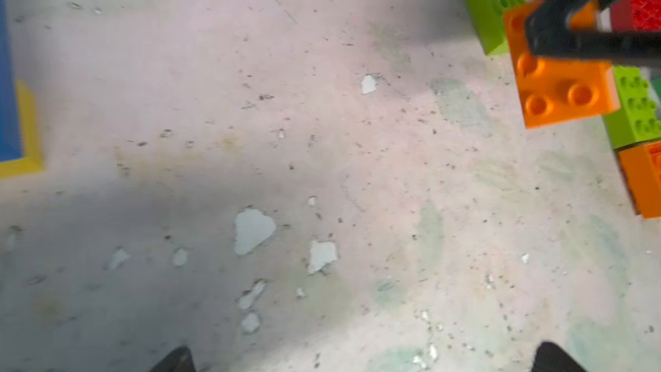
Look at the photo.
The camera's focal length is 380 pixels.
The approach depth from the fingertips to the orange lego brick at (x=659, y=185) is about 15 cm.
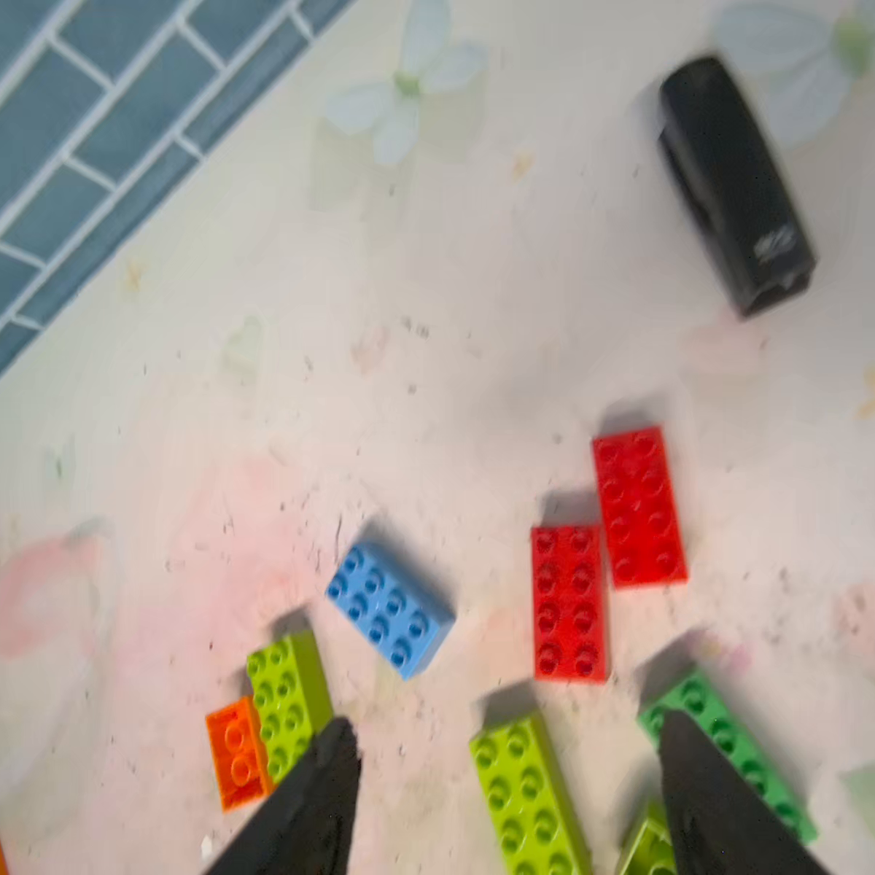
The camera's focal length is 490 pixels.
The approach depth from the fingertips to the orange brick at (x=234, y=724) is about 12 cm.
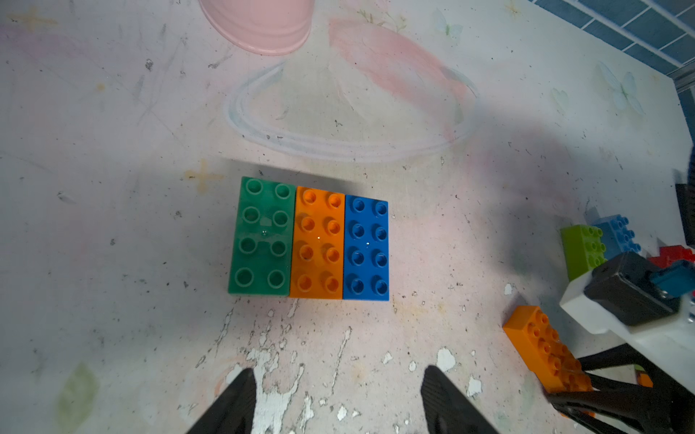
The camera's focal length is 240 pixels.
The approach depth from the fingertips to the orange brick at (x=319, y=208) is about 8 cm.
